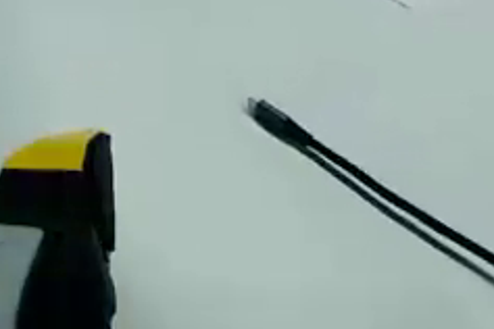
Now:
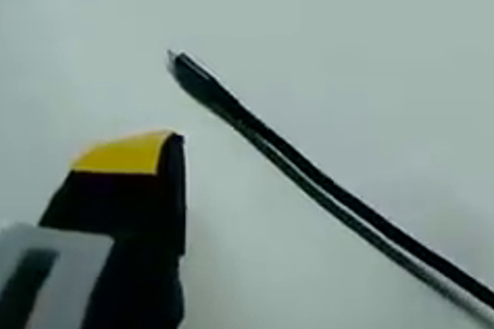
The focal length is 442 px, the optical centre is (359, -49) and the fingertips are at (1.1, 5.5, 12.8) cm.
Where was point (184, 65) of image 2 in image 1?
[264, 109]
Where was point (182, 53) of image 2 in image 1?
[262, 99]
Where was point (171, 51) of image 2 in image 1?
[252, 98]
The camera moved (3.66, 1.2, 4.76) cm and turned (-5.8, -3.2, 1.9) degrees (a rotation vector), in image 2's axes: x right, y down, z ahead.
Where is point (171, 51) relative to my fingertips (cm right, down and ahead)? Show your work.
In image 1: (252, 98)
Lens distortion: large, but it mostly cancels out here
Without the rotation = (252, 98) rotated by (5.8, 3.2, -1.9) degrees = (284, 51)
Parallax in x = 284 - 171 = 113 px
Pixels from centre = 284 - 359 = -75 px
Depth = (focal length * move right - pixels from centre * move ahead) / parallax = (442 * 3.66 - (-75) * 4.76) / 113 = (1617.72 - (-357)) / 113 = 1974.72 / 113 = 17.5 cm
Right of the camera ≈ -8.1 cm
Down from the camera ≈ 4.3 cm
From the fingertips = (right, down, depth) - fingertips = (-8.1, 4.3, 17.5) - (1.1, 5.5, 12.8) = (-9.2, -1.2, 4.7) cm
Between the fingers? no
